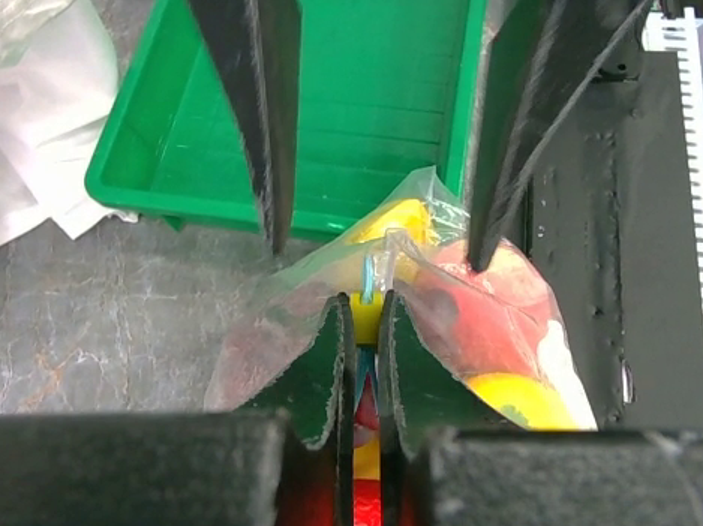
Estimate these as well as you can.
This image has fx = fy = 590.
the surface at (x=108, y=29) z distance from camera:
51.4cm.
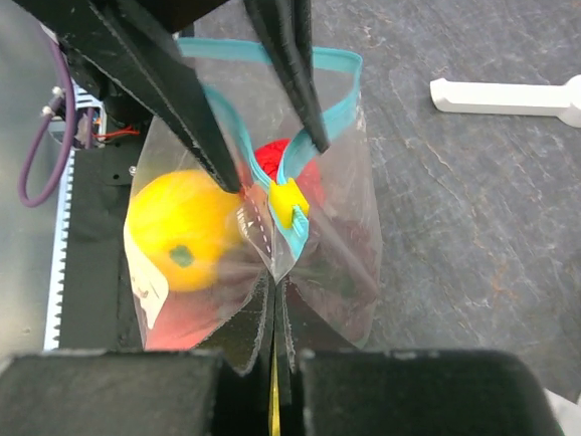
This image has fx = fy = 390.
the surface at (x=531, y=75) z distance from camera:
50.4cm.
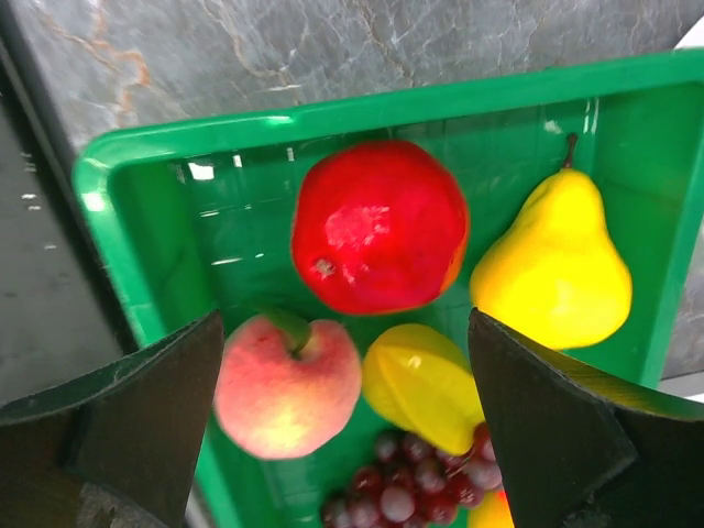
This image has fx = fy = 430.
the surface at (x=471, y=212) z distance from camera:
23.6cm.
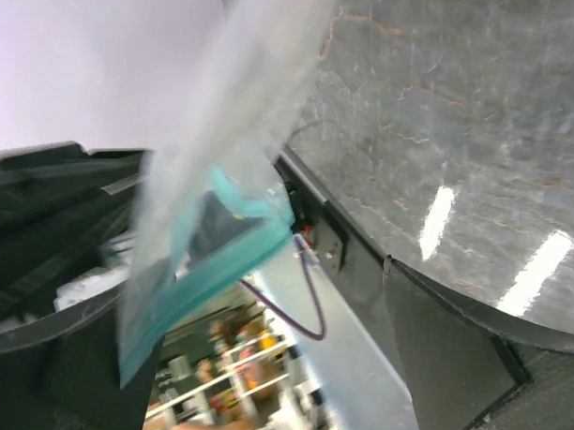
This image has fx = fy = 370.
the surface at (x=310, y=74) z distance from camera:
34.0cm.
